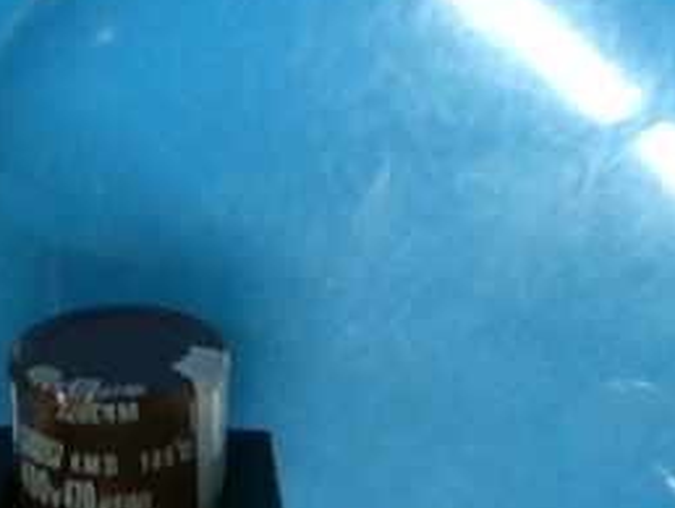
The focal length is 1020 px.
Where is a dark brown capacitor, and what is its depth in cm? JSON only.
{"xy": [113, 504], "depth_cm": 12.8}
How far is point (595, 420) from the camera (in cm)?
16.8
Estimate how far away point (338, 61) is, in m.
0.152
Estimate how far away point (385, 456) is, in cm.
16.9
